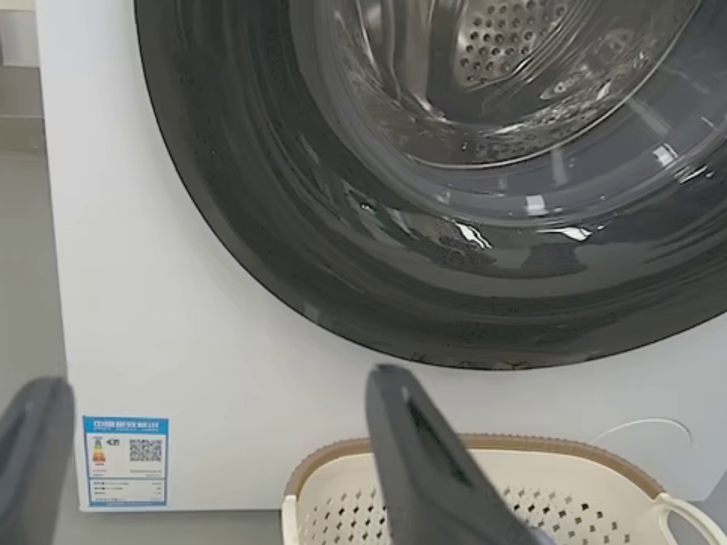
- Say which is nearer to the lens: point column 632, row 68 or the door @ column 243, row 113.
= door @ column 243, row 113
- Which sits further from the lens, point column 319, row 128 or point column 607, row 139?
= point column 607, row 139
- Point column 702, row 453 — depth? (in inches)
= 26.4
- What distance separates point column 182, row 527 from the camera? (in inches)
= 23.5
